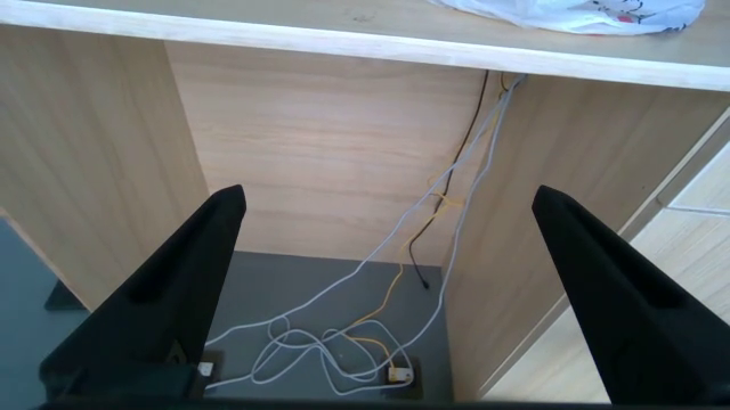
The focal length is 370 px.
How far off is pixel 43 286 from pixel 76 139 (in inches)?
32.97

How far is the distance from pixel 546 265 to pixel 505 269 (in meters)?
0.16

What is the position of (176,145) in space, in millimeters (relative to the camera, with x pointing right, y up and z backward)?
(-447, 187, -914)

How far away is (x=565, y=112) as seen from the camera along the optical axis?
0.63 meters

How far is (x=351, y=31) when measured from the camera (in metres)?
0.25

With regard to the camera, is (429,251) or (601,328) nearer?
(601,328)

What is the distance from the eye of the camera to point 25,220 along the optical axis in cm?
54.2

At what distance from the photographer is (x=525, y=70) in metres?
0.27

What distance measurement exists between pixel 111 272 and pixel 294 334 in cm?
56.5

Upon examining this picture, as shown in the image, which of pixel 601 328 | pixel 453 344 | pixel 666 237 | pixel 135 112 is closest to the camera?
pixel 601 328

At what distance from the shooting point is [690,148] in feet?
1.31

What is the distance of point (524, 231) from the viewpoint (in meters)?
0.75

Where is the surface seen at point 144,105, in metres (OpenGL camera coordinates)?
(-0.443, 0.239, -0.774)

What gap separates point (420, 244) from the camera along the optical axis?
1.26m

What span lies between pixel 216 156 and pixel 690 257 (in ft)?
3.25

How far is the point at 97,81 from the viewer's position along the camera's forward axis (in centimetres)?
64.3

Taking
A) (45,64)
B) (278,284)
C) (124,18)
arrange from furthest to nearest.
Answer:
1. (278,284)
2. (45,64)
3. (124,18)

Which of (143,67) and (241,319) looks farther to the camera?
(241,319)

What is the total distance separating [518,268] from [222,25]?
0.68 metres

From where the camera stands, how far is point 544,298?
66.5 cm

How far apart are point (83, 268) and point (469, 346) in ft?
2.79

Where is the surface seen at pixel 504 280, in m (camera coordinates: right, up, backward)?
(0.289, -0.119, -0.818)

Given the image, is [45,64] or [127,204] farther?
[127,204]
